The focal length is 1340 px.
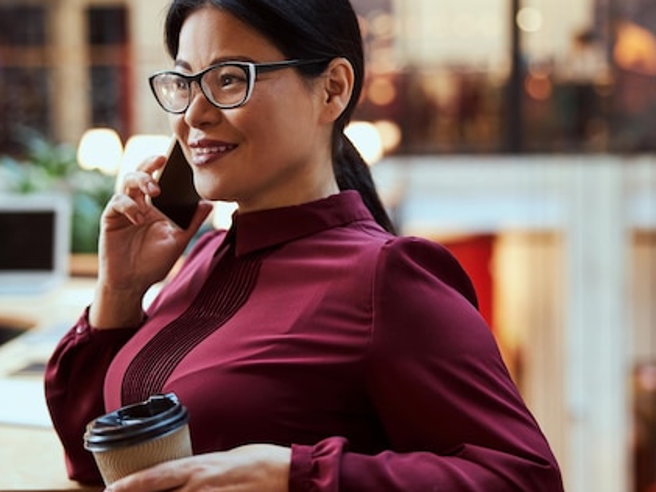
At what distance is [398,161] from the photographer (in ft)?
37.0

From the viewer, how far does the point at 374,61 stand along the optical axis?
12.0 m

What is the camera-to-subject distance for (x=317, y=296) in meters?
1.47

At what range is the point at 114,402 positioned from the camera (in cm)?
164

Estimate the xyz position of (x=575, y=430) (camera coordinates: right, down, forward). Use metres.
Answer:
(2.09, 1.56, 11.31)

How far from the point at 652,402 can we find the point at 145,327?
37.4 ft

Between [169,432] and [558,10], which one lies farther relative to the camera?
[558,10]

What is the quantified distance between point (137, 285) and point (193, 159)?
0.94ft

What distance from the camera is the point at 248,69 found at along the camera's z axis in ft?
4.86

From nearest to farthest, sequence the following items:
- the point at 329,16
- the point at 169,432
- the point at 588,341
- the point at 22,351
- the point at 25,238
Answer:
the point at 169,432 → the point at 329,16 → the point at 22,351 → the point at 25,238 → the point at 588,341

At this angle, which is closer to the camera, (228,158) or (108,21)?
(228,158)

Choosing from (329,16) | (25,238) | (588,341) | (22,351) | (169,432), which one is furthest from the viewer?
(588,341)

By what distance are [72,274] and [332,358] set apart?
3766 mm

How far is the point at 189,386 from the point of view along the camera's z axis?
1.47 meters

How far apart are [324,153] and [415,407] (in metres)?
0.37

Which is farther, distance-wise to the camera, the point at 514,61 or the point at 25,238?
the point at 514,61

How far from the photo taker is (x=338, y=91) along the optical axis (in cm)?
157

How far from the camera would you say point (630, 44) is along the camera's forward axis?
11.9m

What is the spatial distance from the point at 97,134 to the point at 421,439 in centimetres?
702

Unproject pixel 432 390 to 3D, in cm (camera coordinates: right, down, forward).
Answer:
(11, 15, 137)

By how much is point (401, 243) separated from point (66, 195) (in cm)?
605

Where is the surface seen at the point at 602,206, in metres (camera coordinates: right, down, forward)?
(2.28, -0.33, 11.11)

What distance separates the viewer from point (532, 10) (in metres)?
12.1
